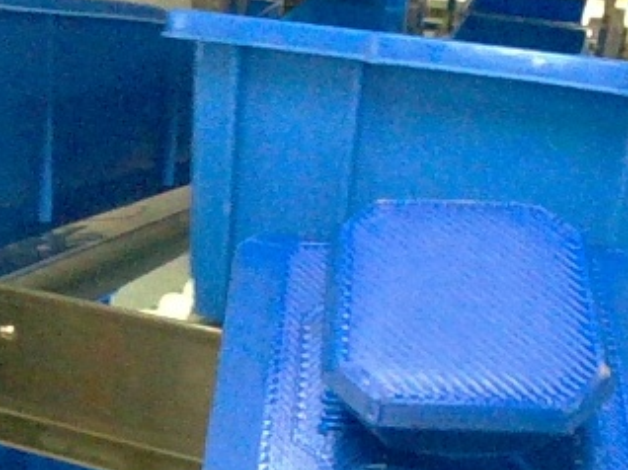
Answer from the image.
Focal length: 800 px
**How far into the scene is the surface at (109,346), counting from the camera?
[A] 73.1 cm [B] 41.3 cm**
B

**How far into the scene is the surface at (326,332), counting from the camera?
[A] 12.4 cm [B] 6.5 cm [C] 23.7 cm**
B

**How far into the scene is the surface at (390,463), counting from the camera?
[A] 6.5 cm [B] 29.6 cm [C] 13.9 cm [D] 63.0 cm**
A

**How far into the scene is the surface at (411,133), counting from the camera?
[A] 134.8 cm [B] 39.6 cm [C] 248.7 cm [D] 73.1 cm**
B

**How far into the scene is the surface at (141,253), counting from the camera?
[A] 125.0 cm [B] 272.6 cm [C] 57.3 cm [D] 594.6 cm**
C

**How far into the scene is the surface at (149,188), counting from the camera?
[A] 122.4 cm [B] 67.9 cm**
B

